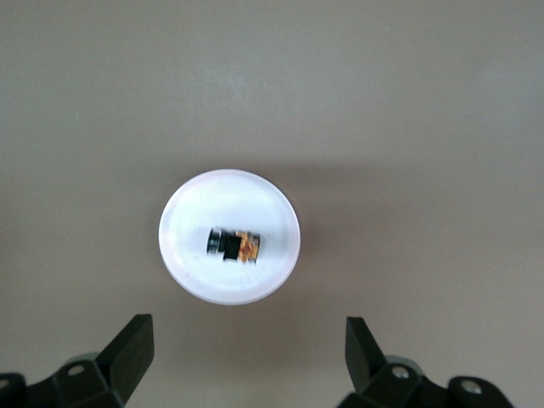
Let me know the depth of the surface at (235, 167). A rough figure will do.
Answer:
around 428 mm
Estimate how far from the lens the surface at (100, 291) is. A rough figure will do.
Answer:
around 462 mm
Give an estimate of the distance between the surface at (100, 291) and the surface at (501, 338). A rough figure will do.
Answer:
around 587 mm
the depth at the surface at (197, 243)? A rough figure will do.
Answer:
around 445 mm
Can you tell if the surface at (419, 265) is more than 700 mm away from the camera? Reply YES or NO.
Answer:
NO
Find the distance between the surface at (405, 321) and the camera. A rough figure will do.
Answer:
around 475 mm
Guess how far the surface at (501, 338) is from the lens. A rough figure will do.
Answer:
around 482 mm
How far away does the surface at (176, 218) sit from the point where this was shot? A rough figure will do.
Answer:
around 434 mm
